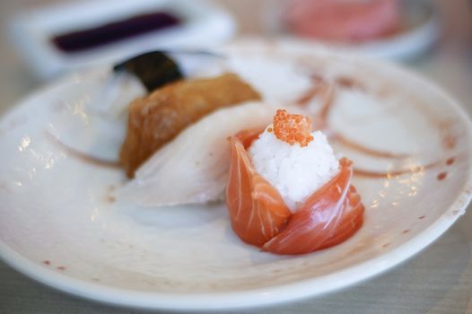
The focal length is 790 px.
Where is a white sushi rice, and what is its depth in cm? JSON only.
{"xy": [294, 165], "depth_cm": 28.1}
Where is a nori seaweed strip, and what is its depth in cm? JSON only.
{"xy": [152, 69], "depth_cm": 34.6}
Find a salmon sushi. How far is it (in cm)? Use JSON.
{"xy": [291, 188], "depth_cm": 28.1}
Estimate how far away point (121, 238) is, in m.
0.301
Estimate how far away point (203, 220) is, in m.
0.312
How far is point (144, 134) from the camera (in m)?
0.325
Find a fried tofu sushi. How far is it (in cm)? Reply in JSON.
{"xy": [177, 113], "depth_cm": 32.4}
